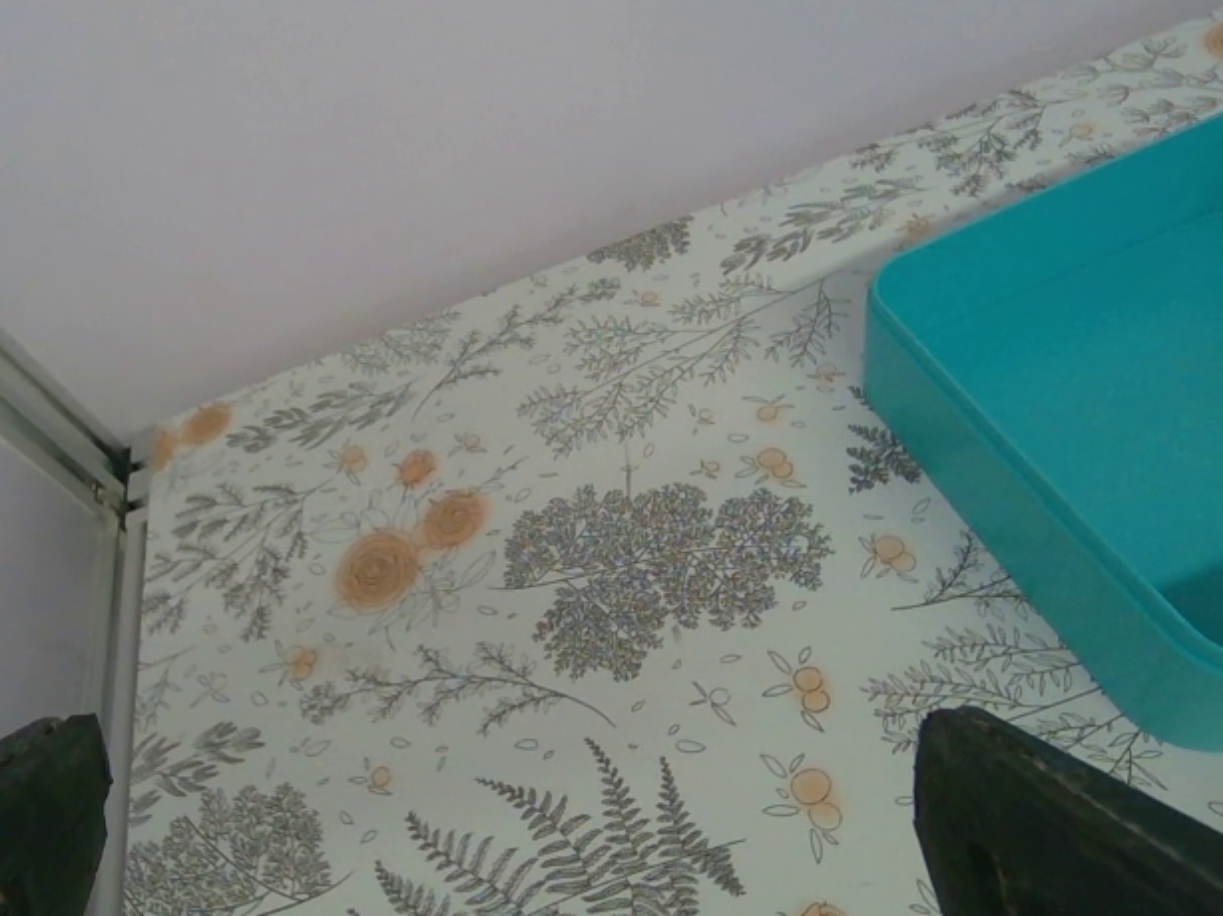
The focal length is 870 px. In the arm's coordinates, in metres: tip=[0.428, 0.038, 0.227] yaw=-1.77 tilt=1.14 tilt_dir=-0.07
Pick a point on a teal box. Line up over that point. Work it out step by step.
Teal box: pixel (1156, 433)
Where the gripper would land: below the image
Offset right in the image ≈ 0.189 m
Offset up in the image ≈ 0.171 m
Image right, in the arm's axes = (cos(yaw), sin(yaw)) = (cos(-1.77), sin(-1.77)) = (-0.198, -0.980)
Image up, in the arm's axes = (-sin(yaw), cos(yaw)) = (0.980, -0.198)
Move = offset right × image right + offset up × image up = 0.189 × (-0.198, -0.980) + 0.171 × (0.980, -0.198) = (0.130, -0.219) m
New position = tip + move = (0.428, 0.038) + (0.130, -0.219) = (0.558, -0.181) m
Length of the move = √(0.130² + (-0.219)²) = 0.255 m
Lined up already (within 0.02 m)? 0.255 ≥ 0.02, so no
